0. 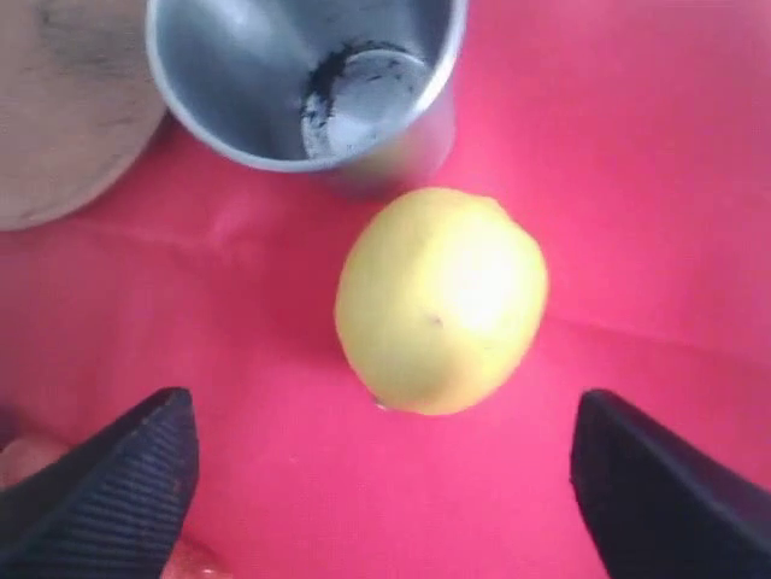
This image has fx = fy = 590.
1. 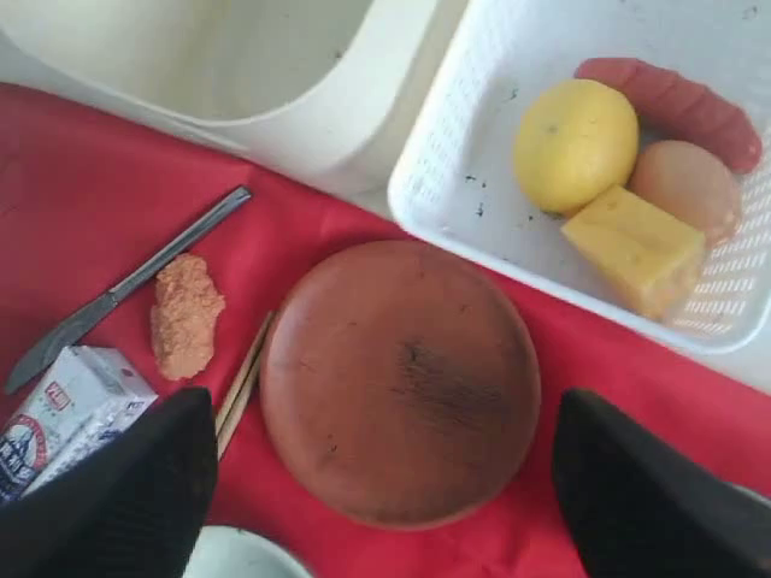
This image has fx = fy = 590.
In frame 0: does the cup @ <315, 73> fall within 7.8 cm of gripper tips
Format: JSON {"estimate": false}
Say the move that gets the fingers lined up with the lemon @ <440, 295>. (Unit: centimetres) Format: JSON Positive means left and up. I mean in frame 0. {"left_cm": -1.3, "up_cm": 1.5}
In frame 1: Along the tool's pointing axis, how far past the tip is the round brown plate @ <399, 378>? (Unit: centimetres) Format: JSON {"estimate_cm": 17.6}
